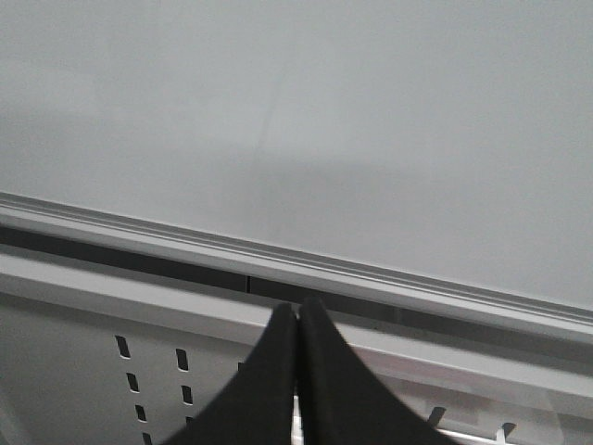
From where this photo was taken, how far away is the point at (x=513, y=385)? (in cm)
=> The depth of the point at (x=513, y=385) is 28.1 cm.
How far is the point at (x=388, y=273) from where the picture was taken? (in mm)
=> Seen from the camera, the point at (x=388, y=273) lies at a depth of 275 mm.
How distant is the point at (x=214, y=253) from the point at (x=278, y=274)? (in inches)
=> The point at (x=278, y=274) and the point at (x=214, y=253) are 1.7 in apart.
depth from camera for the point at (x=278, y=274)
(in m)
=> From the viewpoint of this photo, the point at (x=278, y=274) is 0.282 m away.
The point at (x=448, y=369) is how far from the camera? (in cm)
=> The point at (x=448, y=369) lies at roughly 28.0 cm from the camera.
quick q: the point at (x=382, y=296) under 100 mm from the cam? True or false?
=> false
